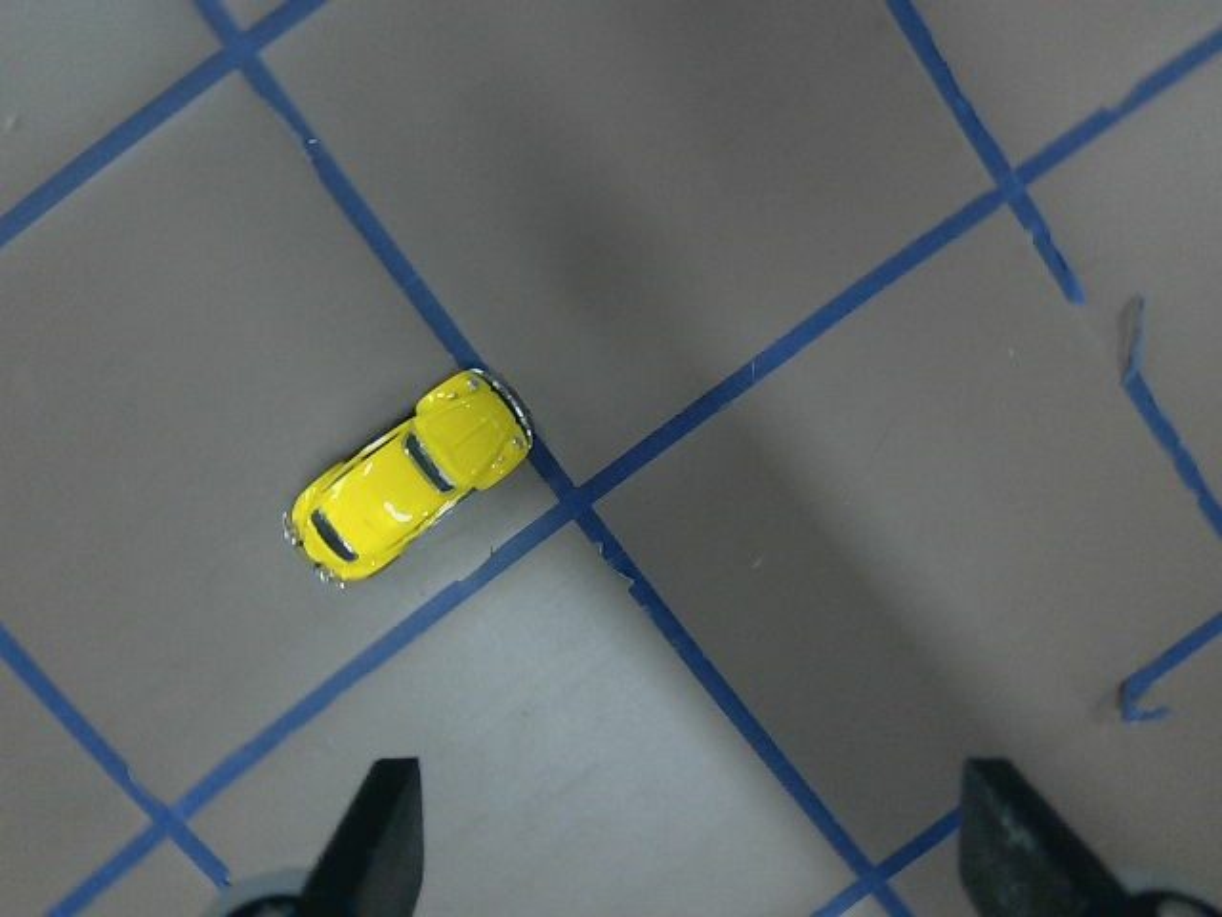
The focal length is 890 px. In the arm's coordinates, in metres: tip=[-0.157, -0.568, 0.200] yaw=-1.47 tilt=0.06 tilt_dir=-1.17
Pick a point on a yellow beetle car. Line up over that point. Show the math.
Yellow beetle car: at (468, 434)
Where the gripper would land: (623, 556)
Error right in the picture ≈ -0.061 m
Error up in the picture ≈ 0.050 m
Picture right, in the arm's axes = (cos(yaw), sin(yaw)) = (cos(-1.47), sin(-1.47)) = (0.101, -0.995)
Picture up, in the arm's axes = (-sin(yaw), cos(yaw)) = (0.995, 0.101)
Move = error right × picture right + error up × picture up = -0.061 × (0.101, -0.995) + 0.050 × (0.995, 0.101) = (0.044, 0.066) m
New position = tip + move = (-0.157, -0.568) + (0.044, 0.066) = (-0.113, -0.502) m
Distance to move = √(0.044² + 0.066²) = 0.079 m
Lined up before moving (within 0.02 m)? 0.079 ≥ 0.02, so no
